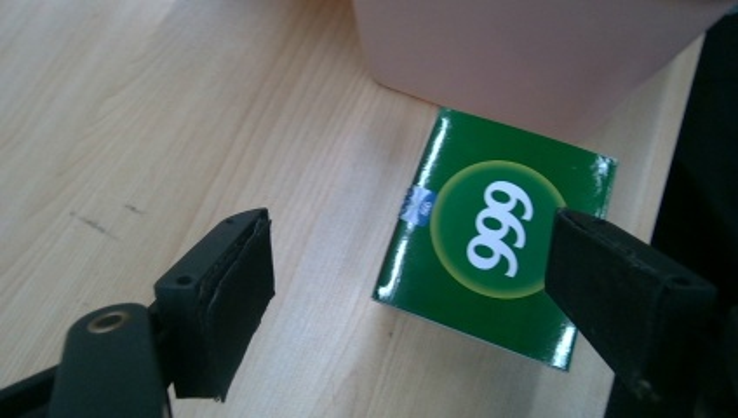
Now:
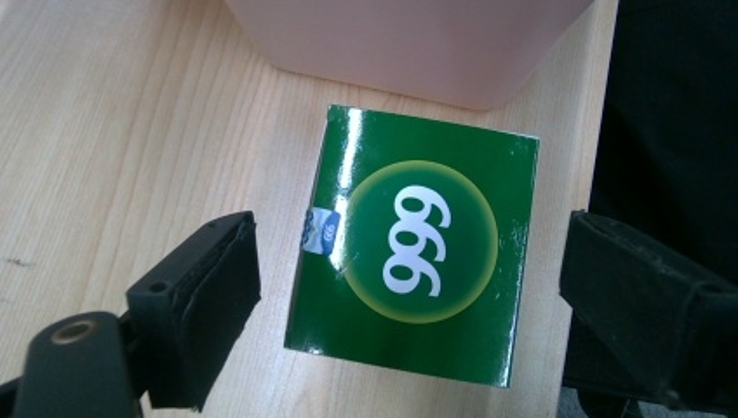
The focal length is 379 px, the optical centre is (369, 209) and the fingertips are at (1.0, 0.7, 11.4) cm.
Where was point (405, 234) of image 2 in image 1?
[491, 220]
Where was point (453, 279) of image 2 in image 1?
[528, 265]
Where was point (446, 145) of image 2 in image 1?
[535, 153]
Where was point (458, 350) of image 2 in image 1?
[525, 328]
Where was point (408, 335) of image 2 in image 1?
[481, 305]
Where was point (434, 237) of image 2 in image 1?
[516, 226]
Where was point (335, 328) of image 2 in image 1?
[418, 288]
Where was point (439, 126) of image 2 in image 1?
[531, 137]
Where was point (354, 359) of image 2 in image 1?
[429, 318]
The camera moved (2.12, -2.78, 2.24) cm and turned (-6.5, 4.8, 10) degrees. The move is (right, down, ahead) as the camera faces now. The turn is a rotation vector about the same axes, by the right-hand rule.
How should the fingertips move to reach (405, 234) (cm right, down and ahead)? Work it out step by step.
Match in image 1: (491, 220)
Lens distortion: small
Without the rotation = (491, 220) rotated by (6.5, -4.8, -10) degrees = (454, 159)
Parallax in y = 159 - 234 = -75 px
Pixels from centre = 159 - 209 = -50 px
Depth = (focal length · move down - pixels from centre · move ahead) / parallax = (379 · (-2.78) - (-50) · 2.24) / (-75) = (-1053.62 - (-112)) / (-75) = -941.62 / (-75) = 12.6 cm
Right of the camera = (x - centre x) · depth / focal length = (405 - 369) · 12.6 / 379 = 1.2 cm
Down from the camera = (y - centre y) · depth / focal length = (234 - 209) · 12.6 / 379 = 0.8 cm
From the fingertips = (right, down, depth) - fingertips = (1.2, 0.8, 12.6) - (1.0, 0.7, 11.4) = (0.2, 0.1, 1.2) cm
Between the fingers? maybe
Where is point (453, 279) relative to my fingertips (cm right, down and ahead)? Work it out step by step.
Match in image 1: (528, 265)
Lens distortion: small
Without the rotation = (528, 265) rotated by (6.5, -4.8, -10) degrees = (494, 196)
Parallax in y = 196 - 279 = -83 px
Pixels from centre = 196 - 209 = -13 px
Depth = (focal length · move down - pixels from centre · move ahead) / parallax = (379 · (-2.78) - (-13) · 2.24) / (-83) = (-1053.62 - (-29.12)) / (-83) = -1024.5 / (-83) = 12.3 cm
Right of the camera = (x - centre x) · depth / focal length = (453 - 369) · 12.3 / 379 = 2.7 cm
Down from the camera = (y - centre y) · depth / focal length = (279 - 209) · 12.3 / 379 = 2.3 cm
From the fingertips = (right, down, depth) - fingertips = (2.7, 2.3, 12.3) - (1.0, 0.7, 11.4) = (1.7, 1.6, 0.9) cm
Between the fingers? maybe
